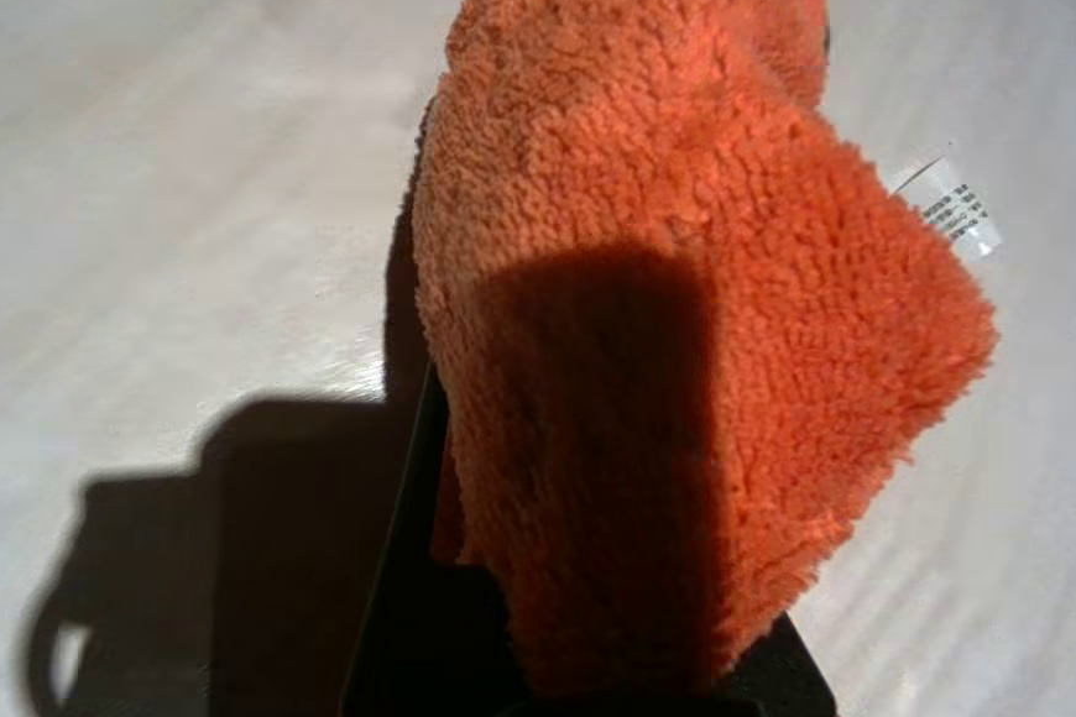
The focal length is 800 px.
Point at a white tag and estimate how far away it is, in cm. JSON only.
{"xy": [933, 189], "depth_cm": 14.7}
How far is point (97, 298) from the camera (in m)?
0.123
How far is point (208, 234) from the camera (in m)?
0.127
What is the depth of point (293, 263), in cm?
12.8
